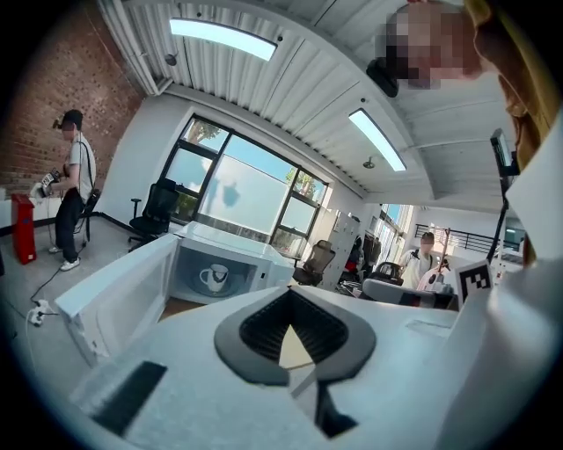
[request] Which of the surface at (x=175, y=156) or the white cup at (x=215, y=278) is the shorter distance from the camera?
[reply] The white cup at (x=215, y=278) sits closer.
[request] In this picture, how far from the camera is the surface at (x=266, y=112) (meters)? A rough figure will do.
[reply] 2.0 m or so.
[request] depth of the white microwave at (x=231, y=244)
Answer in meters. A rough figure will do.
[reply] Estimated at 0.5 m.
